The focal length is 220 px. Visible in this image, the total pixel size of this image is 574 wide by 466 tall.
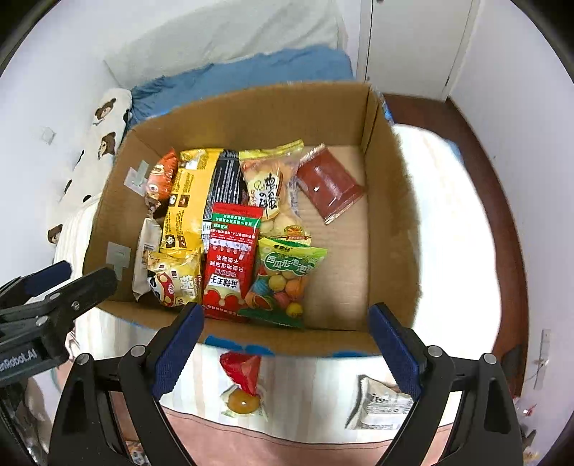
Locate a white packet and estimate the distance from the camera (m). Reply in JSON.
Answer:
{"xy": [380, 405], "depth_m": 0.189}

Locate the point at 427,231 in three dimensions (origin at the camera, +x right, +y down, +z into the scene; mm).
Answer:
(174, -16, 229)

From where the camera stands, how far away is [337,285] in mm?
236

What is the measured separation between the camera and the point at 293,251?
22.8 cm

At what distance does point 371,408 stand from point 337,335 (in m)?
0.120

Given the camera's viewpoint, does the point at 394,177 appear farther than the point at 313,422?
No

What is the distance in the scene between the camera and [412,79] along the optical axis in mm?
1186

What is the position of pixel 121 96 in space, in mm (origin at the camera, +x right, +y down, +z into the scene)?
(-1018, -922, 858)

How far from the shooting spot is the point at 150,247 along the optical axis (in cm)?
24.7

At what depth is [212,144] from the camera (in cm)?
28.5

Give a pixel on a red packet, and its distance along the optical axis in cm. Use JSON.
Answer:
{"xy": [230, 265], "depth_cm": 23.9}

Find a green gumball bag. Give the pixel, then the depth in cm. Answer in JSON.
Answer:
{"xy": [283, 283], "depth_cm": 21.9}

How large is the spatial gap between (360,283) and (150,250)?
0.848 ft

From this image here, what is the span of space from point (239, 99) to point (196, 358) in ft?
1.054

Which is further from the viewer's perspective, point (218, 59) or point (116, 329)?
point (218, 59)

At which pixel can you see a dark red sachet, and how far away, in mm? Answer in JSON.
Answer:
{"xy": [328, 183], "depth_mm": 253}

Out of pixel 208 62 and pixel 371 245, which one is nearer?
pixel 371 245

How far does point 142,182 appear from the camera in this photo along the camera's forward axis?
282 millimetres

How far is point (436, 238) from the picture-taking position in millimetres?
223

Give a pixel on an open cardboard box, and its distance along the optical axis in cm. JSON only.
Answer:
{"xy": [391, 215], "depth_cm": 17.9}

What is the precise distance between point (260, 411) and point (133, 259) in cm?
27.3

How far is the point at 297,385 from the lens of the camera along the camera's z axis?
21.5 cm
